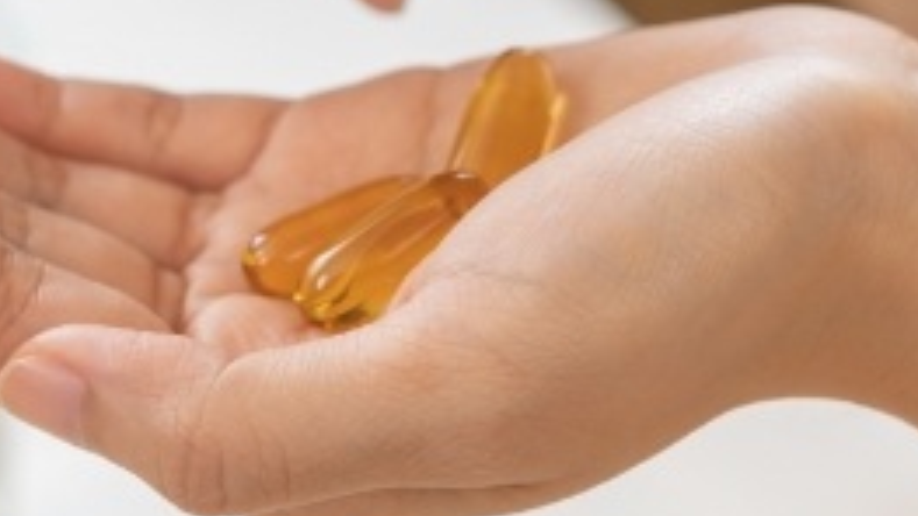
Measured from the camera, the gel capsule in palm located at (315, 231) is 65.6 cm away.
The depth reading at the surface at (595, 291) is 60.5 cm.
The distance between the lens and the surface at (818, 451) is 72.1 cm.
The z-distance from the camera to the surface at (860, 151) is 62.9 cm.
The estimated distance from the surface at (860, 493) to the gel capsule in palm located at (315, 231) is 10.5 cm.
